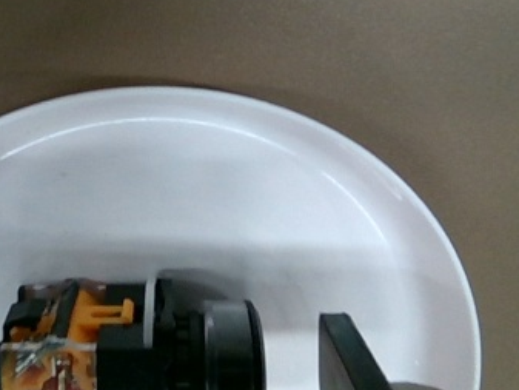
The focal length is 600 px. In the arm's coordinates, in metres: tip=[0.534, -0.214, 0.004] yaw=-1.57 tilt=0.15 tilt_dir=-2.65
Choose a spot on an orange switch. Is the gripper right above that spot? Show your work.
Orange switch: pixel (133, 369)
Where the gripper would land: (142, 325)
Offset right in the image ≈ -0.003 m
Offset up in the image ≈ 0.001 m
Image right, in the arm's axes = (cos(yaw), sin(yaw)) = (cos(-1.57), sin(-1.57)) = (0.001, -1.000)
Image up, in the arm's axes = (-sin(yaw), cos(yaw)) = (1.000, 0.001)
Move = offset right × image right + offset up × image up = -0.003 × (0.001, -1.000) + 0.001 × (1.000, 0.001) = (0.001, 0.003) m
New position = tip + move = (0.534, -0.214) + (0.001, 0.003) = (0.535, -0.211) m
Distance to move = √(0.001² + 0.003²) = 0.003 m
Lined up (within 0.02 m)? 0.003 < 0.02, so yes
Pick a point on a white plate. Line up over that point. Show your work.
White plate: pixel (148, 168)
Where the gripper would land: (142, 325)
Offset right in the image ≈ 0.003 m
Offset up in the image ≈ 0.044 m
Image right, in the arm's axes = (cos(yaw), sin(yaw)) = (cos(-1.57), sin(-1.57)) = (0.001, -1.000)
Image up, in the arm's axes = (-sin(yaw), cos(yaw)) = (1.000, 0.001)
Move = offset right × image right + offset up × image up = 0.003 × (0.001, -1.000) + 0.044 × (1.000, 0.001) = (0.044, -0.003) m
New position = tip + move = (0.534, -0.214) + (0.044, -0.003) = (0.578, -0.217) m
Distance to move = √(0.044² + (-0.003)²) = 0.044 m
Lined up before the move (within 0.02 m)? 0.044 ≥ 0.02, so no
